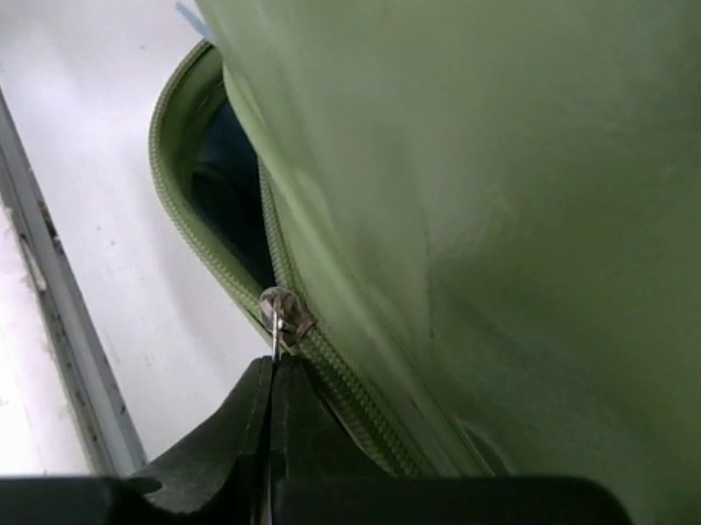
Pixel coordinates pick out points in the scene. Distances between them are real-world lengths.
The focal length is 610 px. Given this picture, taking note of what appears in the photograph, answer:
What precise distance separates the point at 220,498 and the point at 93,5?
0.380 metres

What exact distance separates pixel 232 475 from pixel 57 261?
0.282 m

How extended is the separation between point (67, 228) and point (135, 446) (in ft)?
0.419

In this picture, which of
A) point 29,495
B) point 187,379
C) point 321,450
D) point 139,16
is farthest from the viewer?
point 139,16

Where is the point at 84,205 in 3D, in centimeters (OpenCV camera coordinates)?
(-14.8, -3.2, 31.4)

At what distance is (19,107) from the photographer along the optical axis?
1.133 feet

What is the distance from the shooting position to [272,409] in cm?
10.2

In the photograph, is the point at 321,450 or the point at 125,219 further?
the point at 125,219

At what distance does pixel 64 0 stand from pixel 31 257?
173mm

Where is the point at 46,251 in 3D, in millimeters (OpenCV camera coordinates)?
(-172, -7, 315)

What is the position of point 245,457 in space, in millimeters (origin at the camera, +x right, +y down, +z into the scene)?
(-15, 27, 80)

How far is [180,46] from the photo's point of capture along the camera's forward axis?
0.338m

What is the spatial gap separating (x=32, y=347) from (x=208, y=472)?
0.263m

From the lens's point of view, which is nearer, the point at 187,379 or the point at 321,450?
the point at 321,450

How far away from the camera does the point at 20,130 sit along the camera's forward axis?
340 mm

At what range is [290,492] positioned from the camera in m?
0.030

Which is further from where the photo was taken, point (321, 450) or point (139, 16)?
point (139, 16)

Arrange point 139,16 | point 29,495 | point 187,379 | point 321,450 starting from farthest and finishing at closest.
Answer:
1. point 139,16
2. point 187,379
3. point 321,450
4. point 29,495

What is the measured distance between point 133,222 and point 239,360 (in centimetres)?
9.9

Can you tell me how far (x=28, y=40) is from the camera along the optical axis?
1.182ft

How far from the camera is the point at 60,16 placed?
1.186 feet

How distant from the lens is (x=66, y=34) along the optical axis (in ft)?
1.168

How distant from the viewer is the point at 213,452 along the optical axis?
82 millimetres
